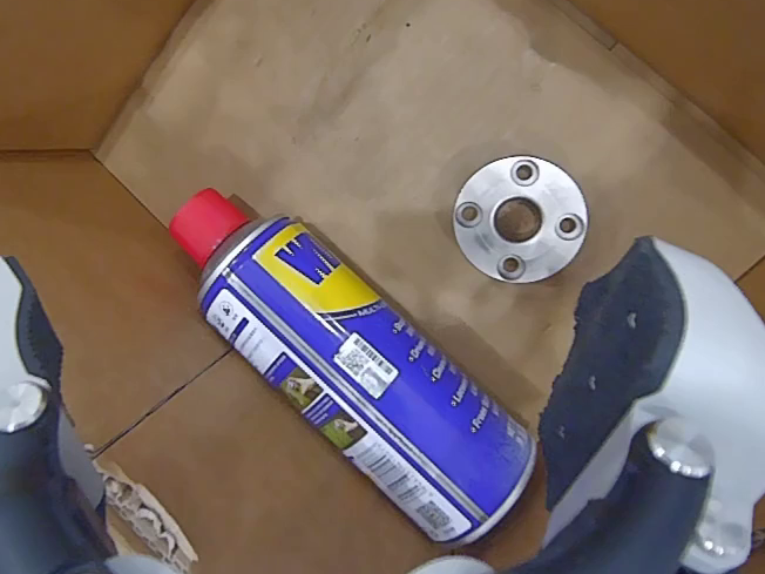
I'm about to grab the can located at (366, 369). How wide is it in centimetres?
=> ~6.3 centimeters
Compute the depth of the flange located at (522, 218) in camera coordinates. Give it in centimetres.
=> ~25.0 centimeters
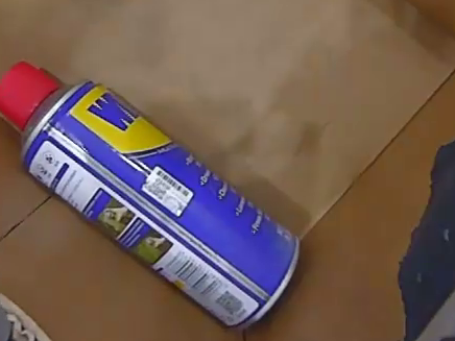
Compute the depth of the can located at (159, 195) in camera coordinates. Give it in centimetres.
=> ~26.5 centimeters
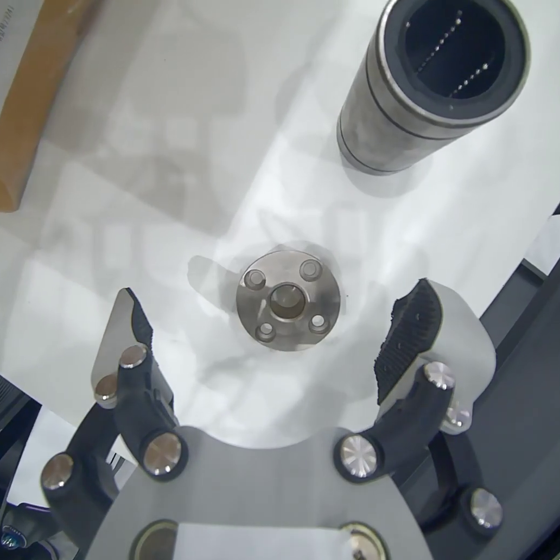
Compute the depth of the small round metal flange located at (286, 307) in camera coordinates. Give it in centimetres.
=> ~14.3 centimeters
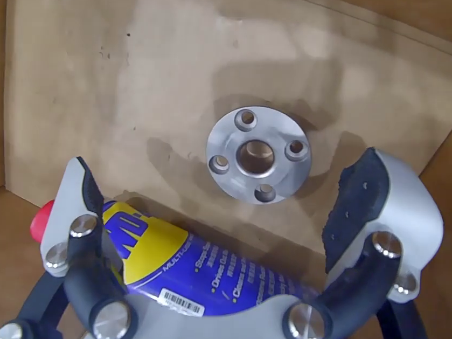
Compute the depth of the round metal flange located at (258, 155) in camera coordinates. Give it in centimetres.
=> ~14.0 centimeters
